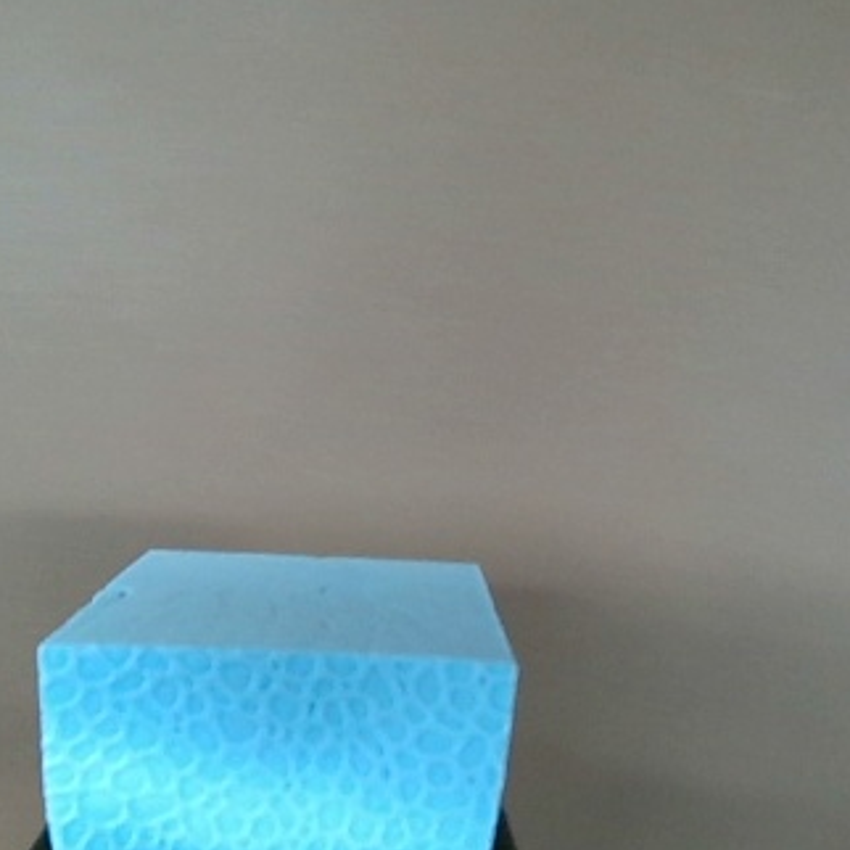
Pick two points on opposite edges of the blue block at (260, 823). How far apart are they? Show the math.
Physical size: about 5.7 cm
Opposite edges: (46, 813), (491, 834)
Apparent size = sqrt((491 - 46)^2 + (834 - 813)^2) = 445 px
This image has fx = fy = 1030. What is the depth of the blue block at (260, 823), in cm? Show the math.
Distance from the camera = focal length * physical size / apparent size = 1030 * 5.7 / 445 = 13.2 cm
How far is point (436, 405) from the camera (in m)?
0.252
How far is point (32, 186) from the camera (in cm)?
24.2
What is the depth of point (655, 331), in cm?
25.3
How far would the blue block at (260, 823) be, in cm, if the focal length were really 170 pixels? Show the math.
Distance from the camera = focal length * physical size / apparent size = 170 * 5.7 / 445 = 2.2 cm
